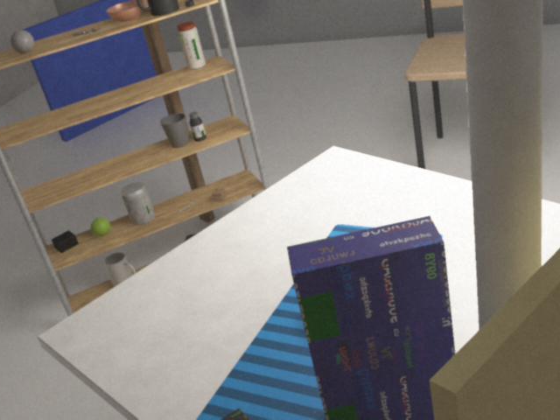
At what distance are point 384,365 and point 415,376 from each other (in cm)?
4.8

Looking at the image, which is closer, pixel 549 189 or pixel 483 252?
pixel 483 252

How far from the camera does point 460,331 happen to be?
43.92 inches

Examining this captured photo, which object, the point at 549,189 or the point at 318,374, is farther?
the point at 549,189

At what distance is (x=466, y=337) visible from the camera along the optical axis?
1101 mm

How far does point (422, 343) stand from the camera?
89.6 cm

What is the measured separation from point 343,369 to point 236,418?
20.4cm

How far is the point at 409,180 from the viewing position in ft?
5.076

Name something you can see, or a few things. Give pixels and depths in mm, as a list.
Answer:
- box (375, 318): 870 mm

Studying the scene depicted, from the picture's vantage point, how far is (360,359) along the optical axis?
0.900m

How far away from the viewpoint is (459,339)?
1.101 m

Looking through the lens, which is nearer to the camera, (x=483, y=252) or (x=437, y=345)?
(x=483, y=252)

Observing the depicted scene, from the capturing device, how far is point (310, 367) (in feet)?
3.651

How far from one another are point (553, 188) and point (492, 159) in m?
2.156

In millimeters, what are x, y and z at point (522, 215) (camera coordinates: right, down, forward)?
(221, 5, 643)

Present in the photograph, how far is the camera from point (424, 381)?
3.048ft

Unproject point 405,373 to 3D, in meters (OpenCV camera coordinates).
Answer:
(0.163, 0.212, 0.919)

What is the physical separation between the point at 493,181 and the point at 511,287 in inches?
4.58
